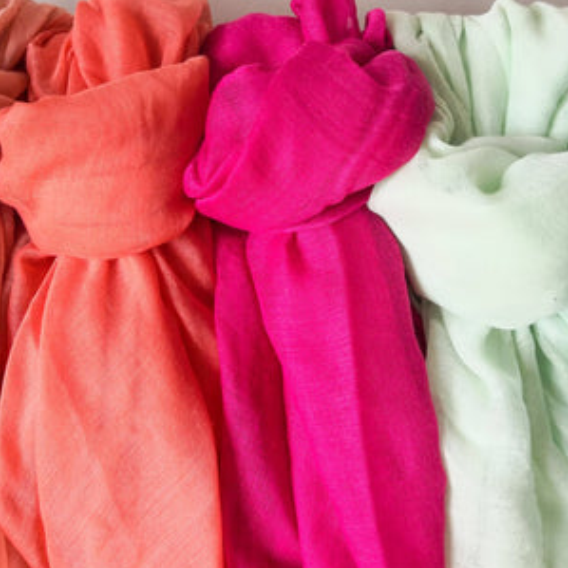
**Question:** distance from camera to the scarf knot at pixel column 508, row 162? Report lengths in centimetres.
**Answer:** 62.8

